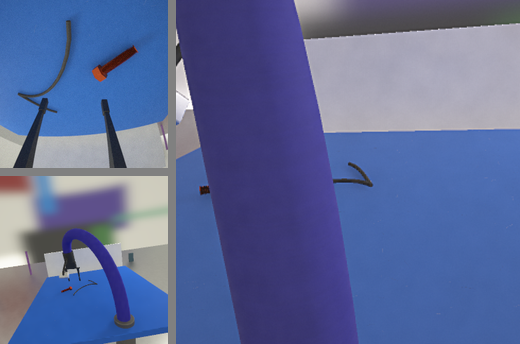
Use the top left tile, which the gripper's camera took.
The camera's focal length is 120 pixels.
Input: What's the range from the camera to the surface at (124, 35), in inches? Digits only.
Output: 6.3
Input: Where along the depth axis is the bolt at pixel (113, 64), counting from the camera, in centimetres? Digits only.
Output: 18.1
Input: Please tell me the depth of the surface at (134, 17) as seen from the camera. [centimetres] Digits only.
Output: 13.7
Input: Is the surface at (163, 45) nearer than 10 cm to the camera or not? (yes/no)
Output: no
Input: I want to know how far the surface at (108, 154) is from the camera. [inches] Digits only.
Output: 21.0
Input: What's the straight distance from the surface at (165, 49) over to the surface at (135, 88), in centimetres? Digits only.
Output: 11.6
